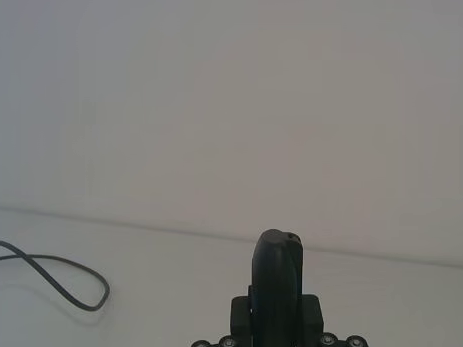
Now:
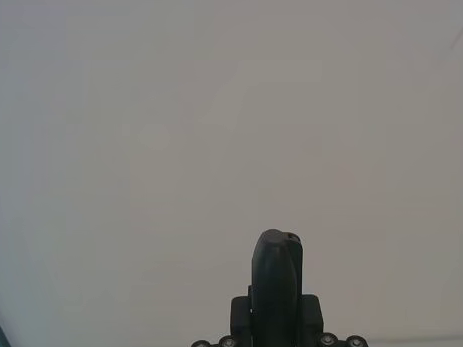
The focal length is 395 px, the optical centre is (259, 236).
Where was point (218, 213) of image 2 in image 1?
[155, 55]
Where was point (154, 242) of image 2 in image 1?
[71, 72]
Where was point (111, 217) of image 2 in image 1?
[21, 24]
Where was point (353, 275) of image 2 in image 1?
[285, 167]
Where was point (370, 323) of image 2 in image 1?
[288, 223]
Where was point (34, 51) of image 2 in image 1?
out of view
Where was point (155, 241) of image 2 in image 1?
[72, 71]
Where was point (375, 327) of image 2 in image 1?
[291, 229]
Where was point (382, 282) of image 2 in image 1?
[312, 182]
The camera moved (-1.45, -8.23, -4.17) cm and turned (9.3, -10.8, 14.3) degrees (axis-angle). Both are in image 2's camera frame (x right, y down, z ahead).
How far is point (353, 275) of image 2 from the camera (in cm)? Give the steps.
Same point in image 1: (285, 167)
Lens distortion: small
With the camera's turn undone = (285, 167) rotated by (-9.3, 10.8, -14.3) degrees = (350, 217)
Shift in y = 217 - 275 = -58 px
Pixels from centre = 217 - 236 = -19 px
Depth = (focal length * move down - pixels from centre * move ahead) / shift = (395 * (-8.23) - (-19) * (-4.17)) / (-58) = (-3250.85 - 79.23) / (-58) = -3330.08 / (-58) = 57.4 cm
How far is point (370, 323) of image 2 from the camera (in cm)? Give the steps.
Same point in image 1: (288, 223)
Lens distortion: small
With the camera's turn undone = (288, 223) rotated by (-9.3, 10.8, -14.3) degrees = (368, 271)
Shift in y = 271 - 323 = -52 px
Pixels from centre = 271 - 236 = 35 px
Depth = (focal length * move down - pixels from centre * move ahead) / shift = (395 * (-8.23) - 35 * (-4.17)) / (-52) = (-3250.85 - (-145.95)) / (-52) = -3104.9 / (-52) = 59.7 cm
